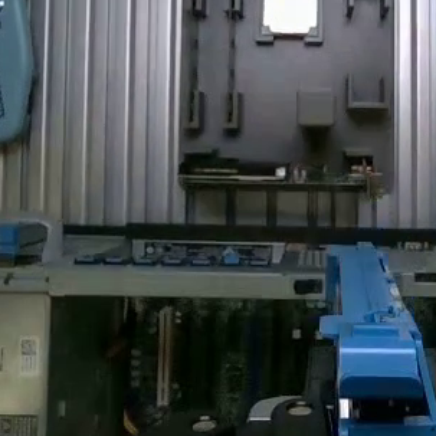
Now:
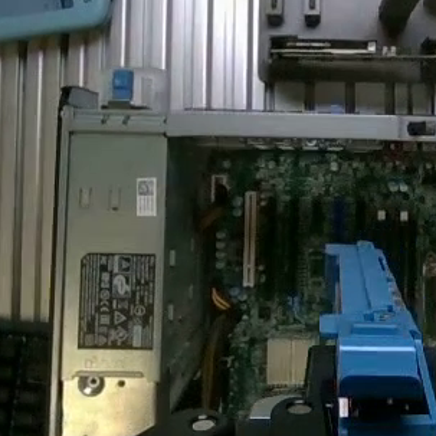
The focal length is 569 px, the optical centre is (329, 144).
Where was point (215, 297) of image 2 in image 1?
[126, 421]
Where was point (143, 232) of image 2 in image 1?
[25, 392]
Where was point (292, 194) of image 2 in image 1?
[209, 309]
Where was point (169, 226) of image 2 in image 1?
[53, 383]
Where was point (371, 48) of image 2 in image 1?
[281, 173]
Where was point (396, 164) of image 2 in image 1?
hidden
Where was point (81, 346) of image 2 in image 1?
out of view
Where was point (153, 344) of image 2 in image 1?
out of view
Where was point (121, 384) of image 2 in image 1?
out of view
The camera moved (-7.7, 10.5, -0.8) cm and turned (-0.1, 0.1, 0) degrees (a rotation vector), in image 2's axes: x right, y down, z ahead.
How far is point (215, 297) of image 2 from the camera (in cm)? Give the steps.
Same point in image 1: (126, 421)
Lens distortion: small
Corrected for the turn = (126, 421) rotated by (0.1, -0.1, 0) degrees = (125, 420)
Shift in y = 420 - 297 = 123 px
Pixels from centre = 420 - 144 = 276 px
Depth = (focal length × move down - pixels from centre × move ahead) / shift = (569 × 10.5 - 276 × (-0.8)) / 123 = (5974.5 - (-220.8)) / 123 = 6195.3 / 123 = 50.4 cm
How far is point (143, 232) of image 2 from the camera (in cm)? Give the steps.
Same point in image 1: (25, 392)
Lens distortion: too large to triangulate
Estimated depth ≈ 38.1 cm
